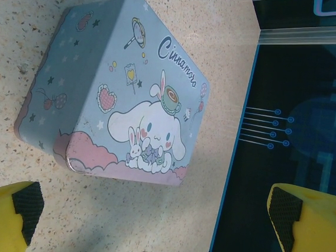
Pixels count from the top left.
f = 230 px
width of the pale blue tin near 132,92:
5 inches
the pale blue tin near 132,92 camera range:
7 inches
